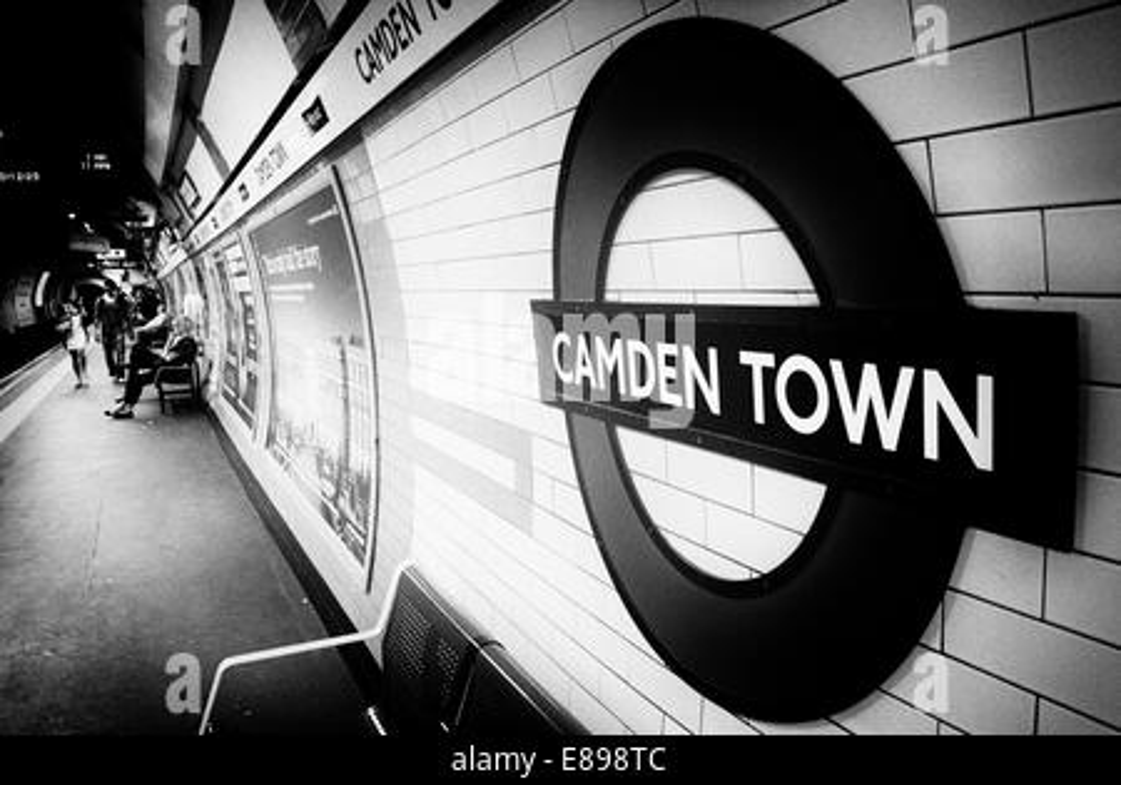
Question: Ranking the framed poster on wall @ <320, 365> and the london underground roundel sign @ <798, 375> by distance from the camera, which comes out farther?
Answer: the framed poster on wall

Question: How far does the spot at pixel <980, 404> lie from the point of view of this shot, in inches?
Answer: 36.5 inches

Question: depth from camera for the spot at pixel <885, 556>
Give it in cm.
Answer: 104.4 centimeters

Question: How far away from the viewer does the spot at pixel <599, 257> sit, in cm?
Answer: 147.6 centimeters

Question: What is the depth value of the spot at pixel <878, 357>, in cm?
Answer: 100.9 centimeters

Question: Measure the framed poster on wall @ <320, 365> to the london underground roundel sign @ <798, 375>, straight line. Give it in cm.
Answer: 293.0 centimeters

